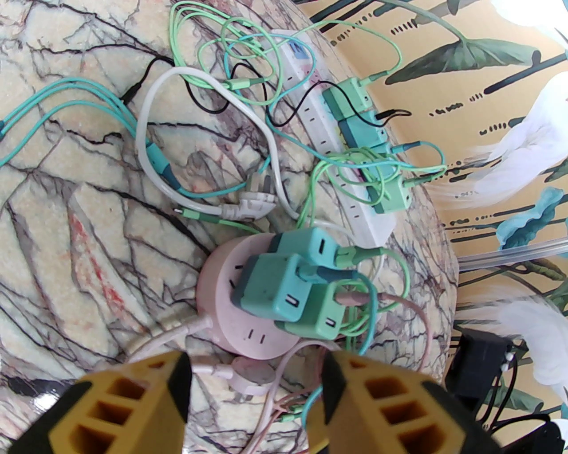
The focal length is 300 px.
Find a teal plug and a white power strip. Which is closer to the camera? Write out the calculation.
Teal plug: pixel (269, 289), depth ~ 17.6 cm
White power strip: pixel (371, 229), depth ~ 34.5 cm
Compare the depths: 17.6 < 34.5
Closer: teal plug
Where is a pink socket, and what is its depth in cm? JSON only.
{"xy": [237, 331], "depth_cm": 19.8}
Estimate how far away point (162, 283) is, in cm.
19.9
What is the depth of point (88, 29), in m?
0.179
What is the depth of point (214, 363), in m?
0.212
